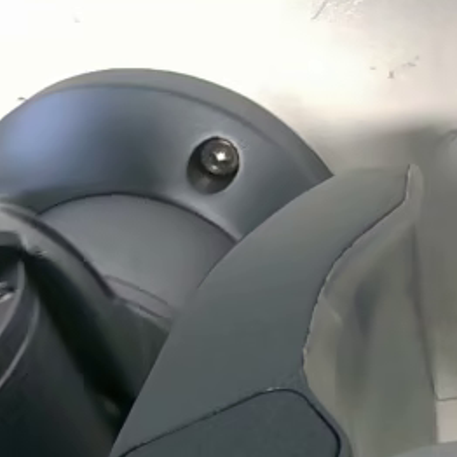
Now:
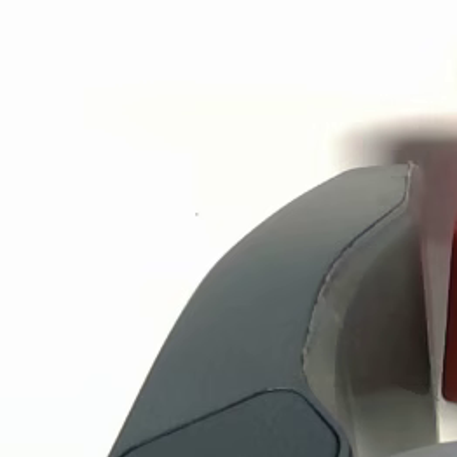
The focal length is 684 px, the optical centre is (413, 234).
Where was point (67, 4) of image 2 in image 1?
out of view
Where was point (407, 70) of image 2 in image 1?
out of view
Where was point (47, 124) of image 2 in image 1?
out of view
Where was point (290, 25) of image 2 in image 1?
out of view
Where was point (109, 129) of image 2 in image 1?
out of view
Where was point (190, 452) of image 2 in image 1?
on the gripper
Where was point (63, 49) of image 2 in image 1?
out of view
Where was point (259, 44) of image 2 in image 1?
out of view
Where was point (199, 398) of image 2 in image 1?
on the gripper
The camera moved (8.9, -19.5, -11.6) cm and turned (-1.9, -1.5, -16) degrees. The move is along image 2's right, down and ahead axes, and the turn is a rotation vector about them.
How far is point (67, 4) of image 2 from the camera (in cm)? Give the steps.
Same point in image 1: out of view, so can't triangulate
Depth ~ 14.5 cm
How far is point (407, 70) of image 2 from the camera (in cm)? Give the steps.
Same point in image 1: out of view, so can't triangulate
Depth ~ 13.9 cm
